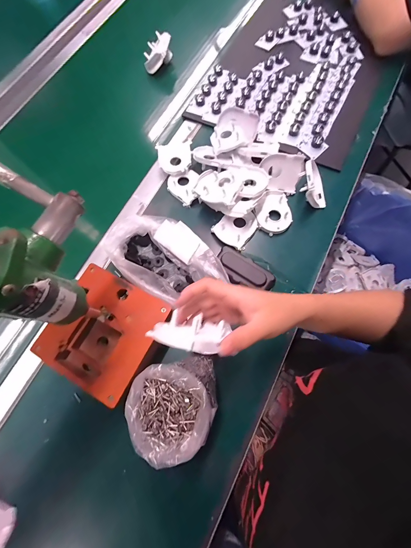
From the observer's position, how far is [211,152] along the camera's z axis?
0.475m

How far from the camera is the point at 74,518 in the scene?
14.37 inches

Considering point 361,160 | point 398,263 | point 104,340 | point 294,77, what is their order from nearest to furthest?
point 104,340 < point 361,160 < point 294,77 < point 398,263

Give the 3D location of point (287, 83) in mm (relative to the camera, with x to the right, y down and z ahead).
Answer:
(184, -428, 535)

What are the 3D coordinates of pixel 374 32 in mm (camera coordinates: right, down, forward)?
(400, -571, 562)

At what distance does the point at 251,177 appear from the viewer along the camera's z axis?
0.446 metres

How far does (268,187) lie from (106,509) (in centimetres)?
64.1

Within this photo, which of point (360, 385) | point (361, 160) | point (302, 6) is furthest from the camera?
point (302, 6)

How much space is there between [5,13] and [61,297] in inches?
88.58

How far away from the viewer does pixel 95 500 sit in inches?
15.52

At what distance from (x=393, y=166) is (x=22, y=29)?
2314mm

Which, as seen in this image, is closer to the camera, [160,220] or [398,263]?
[160,220]

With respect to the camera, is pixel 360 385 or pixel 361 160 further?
pixel 361 160

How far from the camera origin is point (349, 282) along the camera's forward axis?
2.557ft

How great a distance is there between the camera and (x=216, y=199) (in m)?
0.413

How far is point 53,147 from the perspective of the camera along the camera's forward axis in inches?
24.78

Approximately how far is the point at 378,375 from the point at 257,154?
0.399 meters

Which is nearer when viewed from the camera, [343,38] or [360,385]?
[360,385]

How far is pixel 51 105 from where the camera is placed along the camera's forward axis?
59.4cm

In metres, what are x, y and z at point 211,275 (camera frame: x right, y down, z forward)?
(0.010, 0.003, 0.391)

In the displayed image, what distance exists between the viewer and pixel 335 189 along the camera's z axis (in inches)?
17.90

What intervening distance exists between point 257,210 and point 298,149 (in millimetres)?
173

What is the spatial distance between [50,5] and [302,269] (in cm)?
232.2
